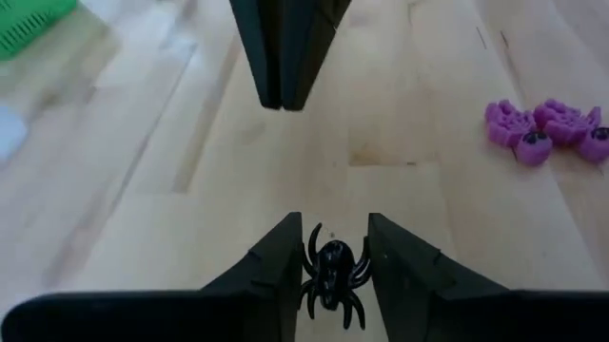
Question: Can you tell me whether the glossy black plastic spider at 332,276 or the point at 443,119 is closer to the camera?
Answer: the glossy black plastic spider at 332,276

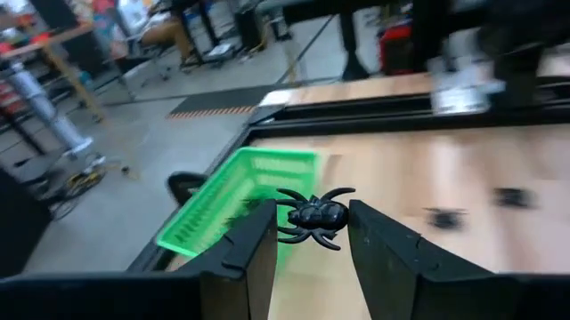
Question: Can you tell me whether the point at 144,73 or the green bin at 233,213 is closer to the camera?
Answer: the green bin at 233,213

